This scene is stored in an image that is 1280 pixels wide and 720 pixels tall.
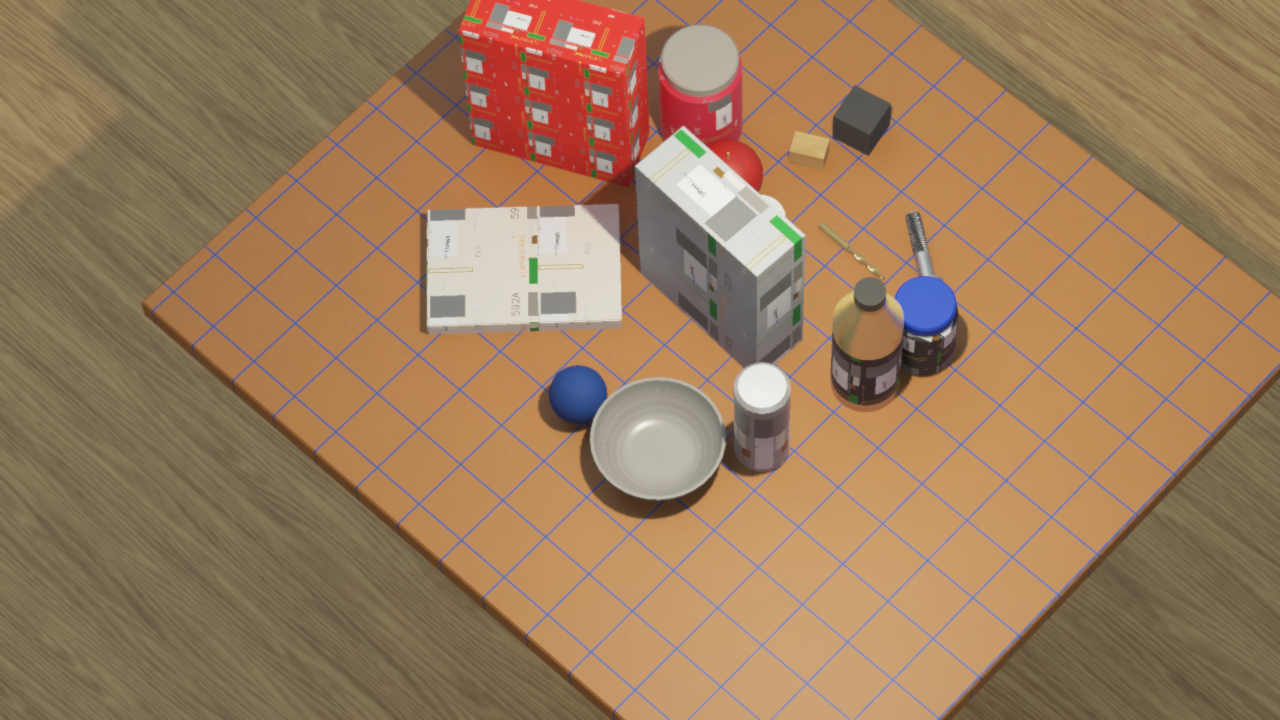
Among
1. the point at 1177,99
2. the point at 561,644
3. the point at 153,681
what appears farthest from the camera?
the point at 1177,99

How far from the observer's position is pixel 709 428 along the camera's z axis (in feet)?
12.404

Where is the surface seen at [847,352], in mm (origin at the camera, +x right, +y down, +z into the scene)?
(195, -7, 3708)

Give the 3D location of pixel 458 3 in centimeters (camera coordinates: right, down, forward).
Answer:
(-22.6, -44.4, 491.7)

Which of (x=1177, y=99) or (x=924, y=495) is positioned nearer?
(x=924, y=495)

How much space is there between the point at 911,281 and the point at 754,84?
329mm

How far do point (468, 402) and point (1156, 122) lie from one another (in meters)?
1.315

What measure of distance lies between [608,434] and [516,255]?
21.6 centimetres

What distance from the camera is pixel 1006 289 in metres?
3.863

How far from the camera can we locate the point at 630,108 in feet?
12.524

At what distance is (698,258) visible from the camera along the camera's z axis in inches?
146.63

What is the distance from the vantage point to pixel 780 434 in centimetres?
371.7

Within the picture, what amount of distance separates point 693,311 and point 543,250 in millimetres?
164

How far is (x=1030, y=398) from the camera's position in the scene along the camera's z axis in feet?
12.493

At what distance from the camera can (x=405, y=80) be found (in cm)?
398.9

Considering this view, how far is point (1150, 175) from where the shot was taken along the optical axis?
4.781 meters

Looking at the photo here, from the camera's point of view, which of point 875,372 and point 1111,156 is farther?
point 1111,156
